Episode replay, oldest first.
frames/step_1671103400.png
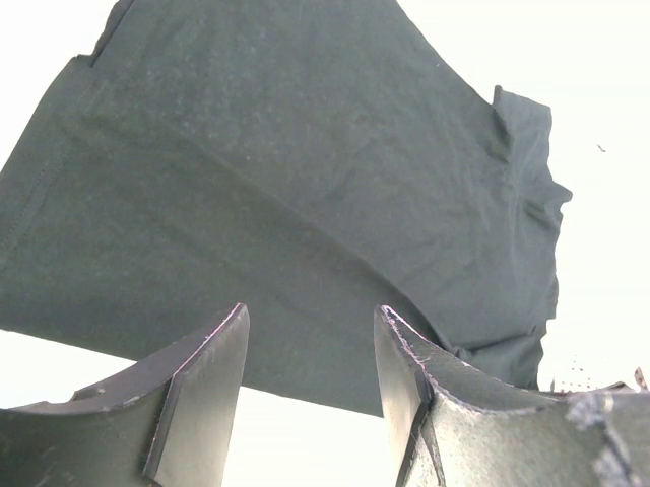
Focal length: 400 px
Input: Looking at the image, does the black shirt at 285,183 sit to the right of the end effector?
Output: no
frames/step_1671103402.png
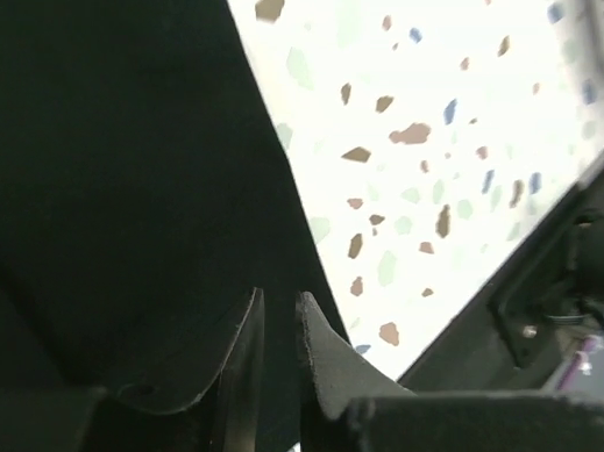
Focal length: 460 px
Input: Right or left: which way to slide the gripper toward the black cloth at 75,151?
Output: left
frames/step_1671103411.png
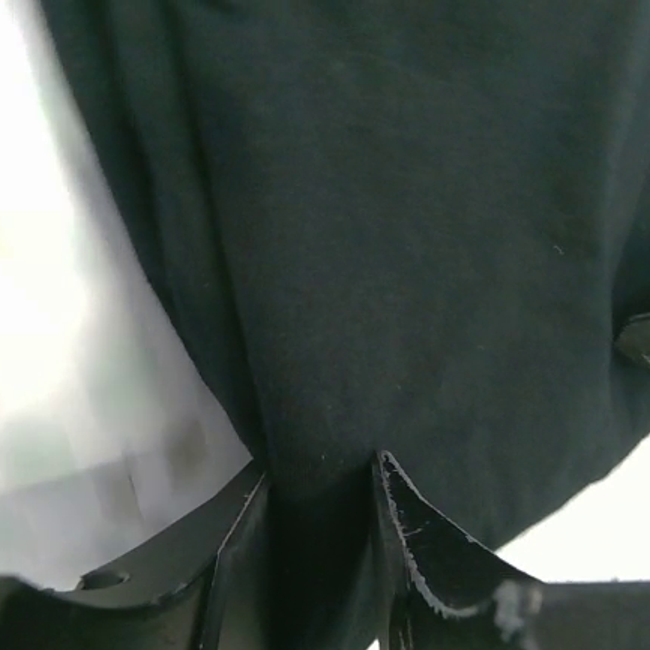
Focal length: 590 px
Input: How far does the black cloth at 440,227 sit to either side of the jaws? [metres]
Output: 0.031 right
